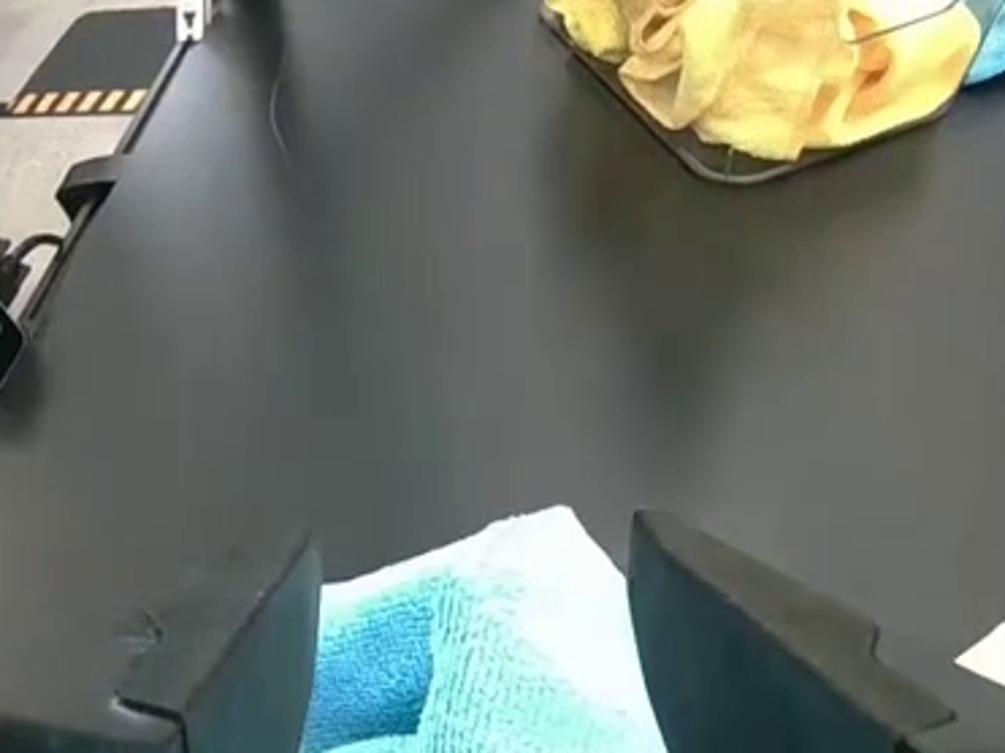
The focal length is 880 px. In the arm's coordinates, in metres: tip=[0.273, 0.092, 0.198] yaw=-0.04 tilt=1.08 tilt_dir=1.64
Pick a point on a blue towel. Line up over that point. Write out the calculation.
Blue towel: at (461, 683)
Where the gripper would land: (528, 721)
Gap right in the image ≈ -0.011 m
Gap up in the image ≈ 0.008 m
Image right, in the arm's axes = (cos(yaw), sin(yaw)) = (cos(-0.04), sin(-0.04)) = (0.999, -0.040)
Image up, in the arm's axes = (-sin(yaw), cos(yaw)) = (0.040, 0.999)
Move = gap right × image right + gap up × image up = -0.011 × (0.999, -0.040) + 0.008 × (0.040, 0.999) = (-0.011, 0.008) m
New position = tip + move = (0.273, 0.092) + (-0.011, 0.008) = (0.262, 0.100) m
Length of the move = √((-0.011)² + 0.008²) = 0.014 m
Lined up before the move (within 0.02 m)? 0.014 < 0.02, so yes
